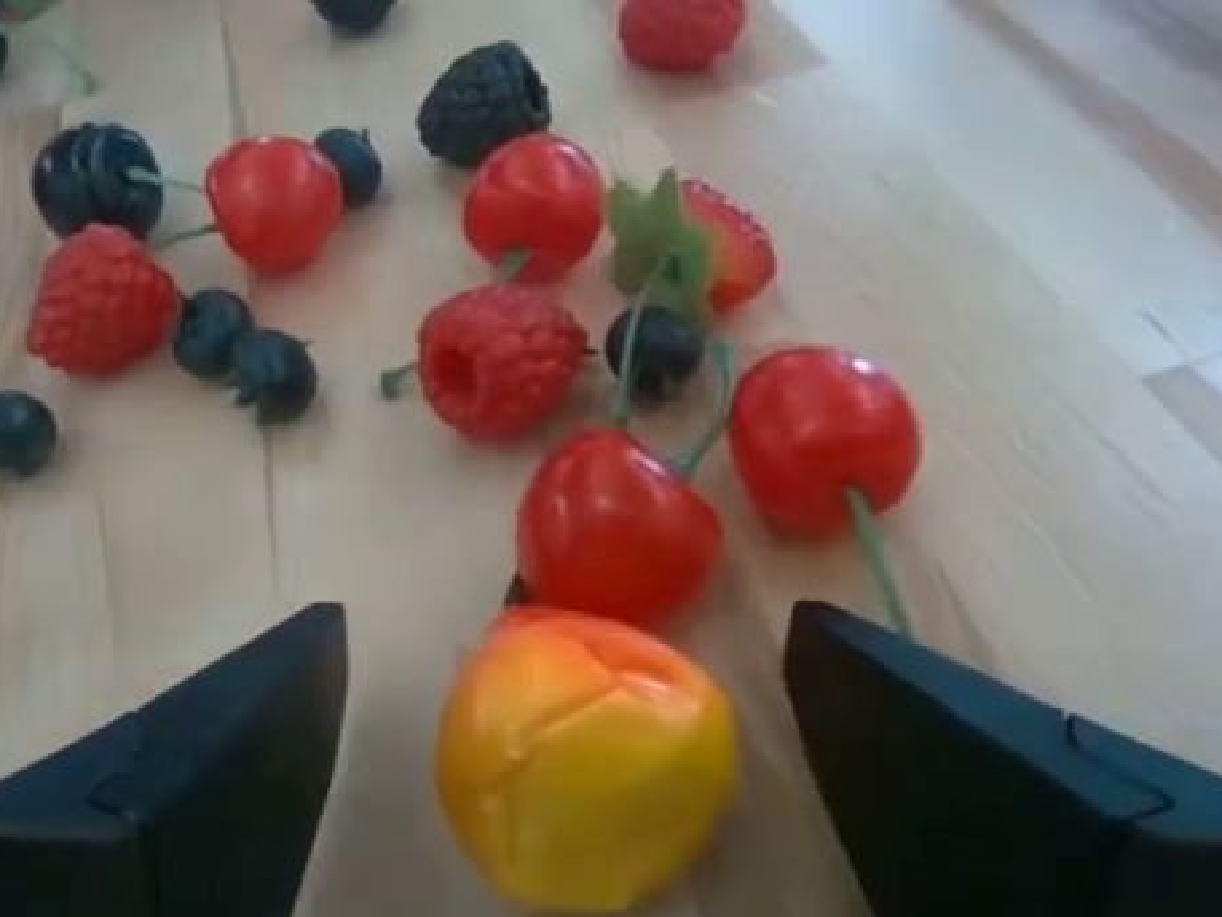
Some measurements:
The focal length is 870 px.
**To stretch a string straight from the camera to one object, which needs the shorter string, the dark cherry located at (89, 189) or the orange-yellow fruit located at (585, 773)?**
the orange-yellow fruit

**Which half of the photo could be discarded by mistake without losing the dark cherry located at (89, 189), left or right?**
right

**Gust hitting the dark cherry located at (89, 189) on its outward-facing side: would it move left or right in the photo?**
right

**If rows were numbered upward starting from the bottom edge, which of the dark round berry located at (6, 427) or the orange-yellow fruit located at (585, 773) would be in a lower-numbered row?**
the orange-yellow fruit

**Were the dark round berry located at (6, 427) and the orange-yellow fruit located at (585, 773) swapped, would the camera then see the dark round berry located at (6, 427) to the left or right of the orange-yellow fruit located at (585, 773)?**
right

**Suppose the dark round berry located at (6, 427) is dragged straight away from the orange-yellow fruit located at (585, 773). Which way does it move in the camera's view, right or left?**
left

